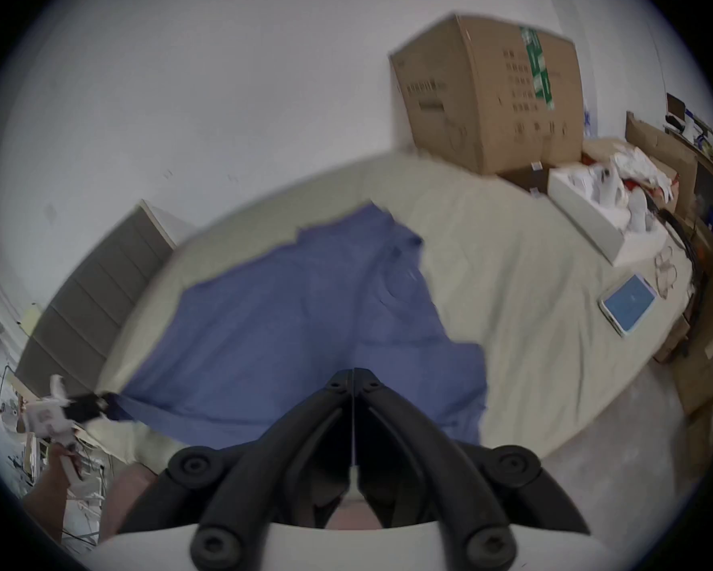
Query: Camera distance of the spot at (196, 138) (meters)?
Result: 0.78 m
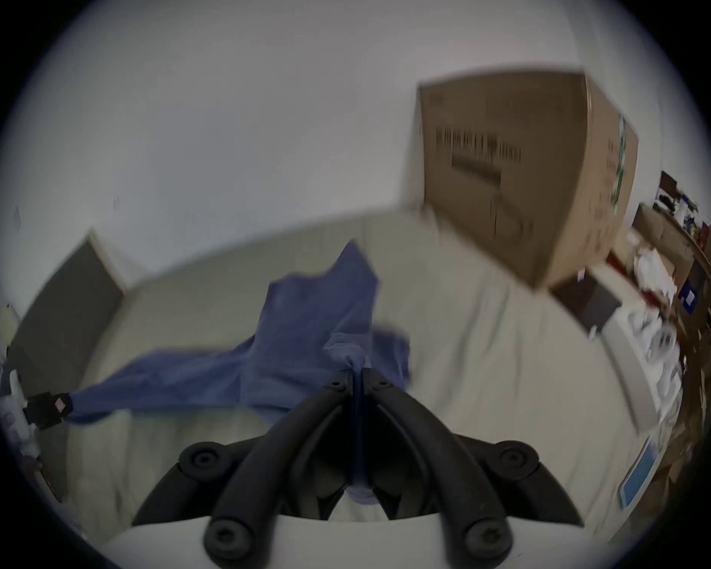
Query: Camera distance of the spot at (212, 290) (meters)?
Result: 0.54 m
